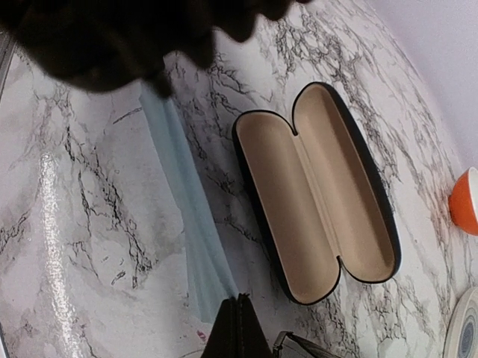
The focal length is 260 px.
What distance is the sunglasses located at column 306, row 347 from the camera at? 5.9 inches
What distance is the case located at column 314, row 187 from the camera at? 8.1 inches
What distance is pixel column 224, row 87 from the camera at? 9.2 inches
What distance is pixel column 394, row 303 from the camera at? 8.7 inches
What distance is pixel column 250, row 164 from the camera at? 7.8 inches
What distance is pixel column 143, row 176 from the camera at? 7.1 inches
